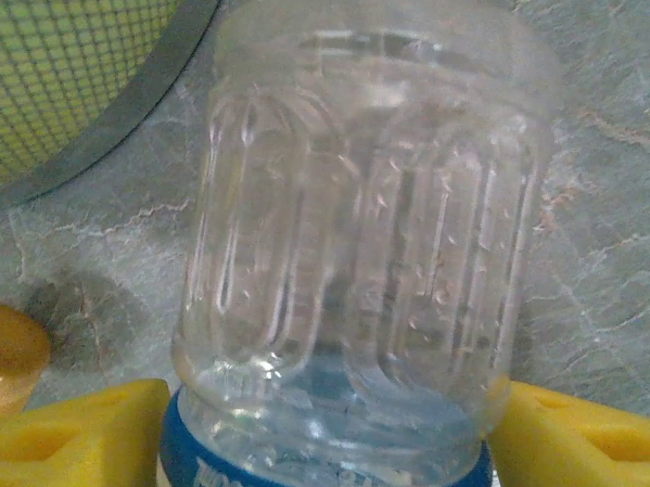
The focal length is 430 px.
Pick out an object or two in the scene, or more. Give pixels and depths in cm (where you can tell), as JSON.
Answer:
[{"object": "blue-label bottle", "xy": [367, 233]}, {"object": "worktop", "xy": [628, 255], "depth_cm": 10.7}]

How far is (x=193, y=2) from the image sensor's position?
0.109 metres

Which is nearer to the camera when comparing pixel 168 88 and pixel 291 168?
pixel 291 168

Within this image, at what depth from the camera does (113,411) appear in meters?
0.074

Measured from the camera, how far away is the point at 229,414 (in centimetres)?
6.7

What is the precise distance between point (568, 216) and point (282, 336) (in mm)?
83

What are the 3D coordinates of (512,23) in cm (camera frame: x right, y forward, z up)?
(4.9, 10.9, 5.8)

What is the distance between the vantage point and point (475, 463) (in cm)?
7.2

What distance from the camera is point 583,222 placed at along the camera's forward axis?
10.9cm

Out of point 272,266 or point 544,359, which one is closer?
point 272,266

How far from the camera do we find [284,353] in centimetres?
7.0

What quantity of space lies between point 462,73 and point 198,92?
74 mm

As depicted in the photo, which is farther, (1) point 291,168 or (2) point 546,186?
(2) point 546,186

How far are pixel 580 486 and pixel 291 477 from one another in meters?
0.041

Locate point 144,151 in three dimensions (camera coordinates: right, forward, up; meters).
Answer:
(-0.055, 0.128, 0.028)

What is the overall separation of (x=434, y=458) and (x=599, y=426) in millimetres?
29

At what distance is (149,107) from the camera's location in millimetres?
124

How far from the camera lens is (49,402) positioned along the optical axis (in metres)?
0.137
